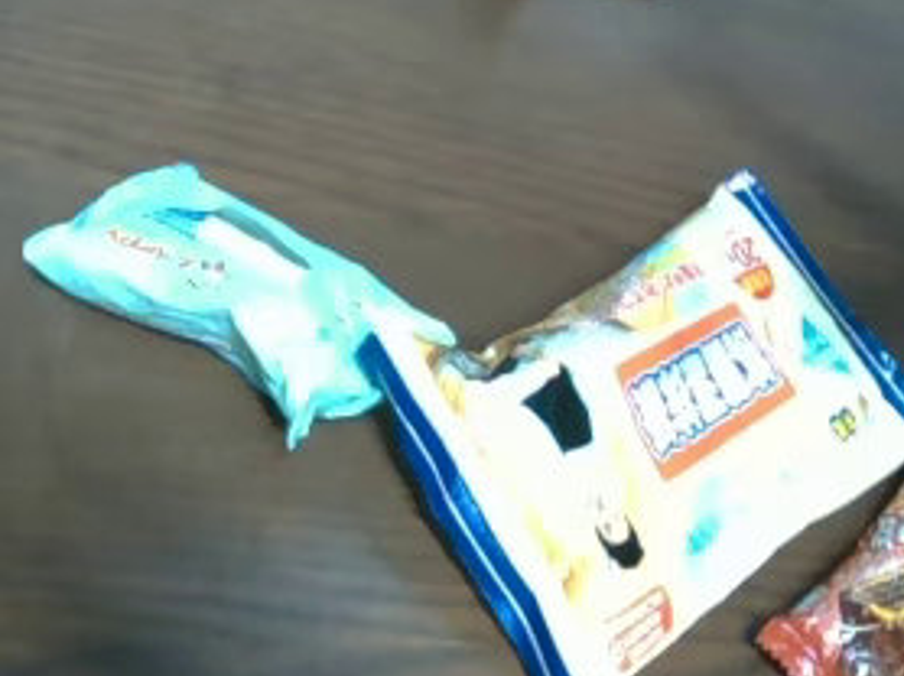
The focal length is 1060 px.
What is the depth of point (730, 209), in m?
0.406
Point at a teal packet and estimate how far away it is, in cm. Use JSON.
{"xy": [173, 251], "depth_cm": 34.1}
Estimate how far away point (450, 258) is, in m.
0.414
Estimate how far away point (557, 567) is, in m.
0.317
